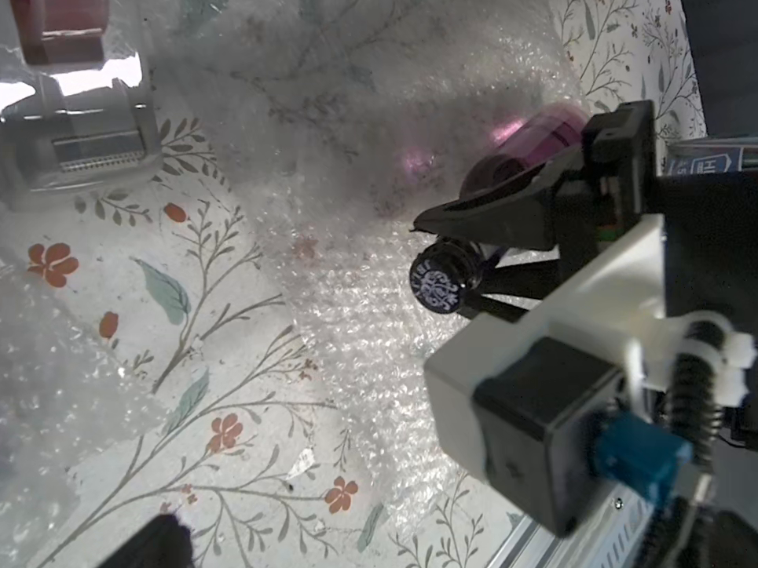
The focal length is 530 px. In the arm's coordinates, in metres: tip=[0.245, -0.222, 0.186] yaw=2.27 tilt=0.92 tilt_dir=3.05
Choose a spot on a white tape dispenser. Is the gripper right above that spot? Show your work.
White tape dispenser: at (38, 13)
Going straight down, the gripper lands at: (161, 410)
Error right in the picture ≈ -0.055 m
Error up in the picture ≈ 0.121 m
Picture right, in the arm's axes = (cos(yaw), sin(yaw)) = (cos(2.27), sin(2.27)) = (-0.644, 0.765)
Picture up, in the arm's axes = (-sin(yaw), cos(yaw)) = (-0.765, -0.644)
Move = error right × picture right + error up × picture up = -0.055 × (-0.644, 0.765) + 0.121 × (-0.765, -0.644) = (-0.057, -0.120) m
Goal = tip + move = (0.245, -0.222) + (-0.057, -0.120) = (0.188, -0.342) m
Length of the move = √((-0.057)² + (-0.120)²) = 0.133 m
Lined up (within 0.02 m)? 0.133 ≥ 0.02, so no
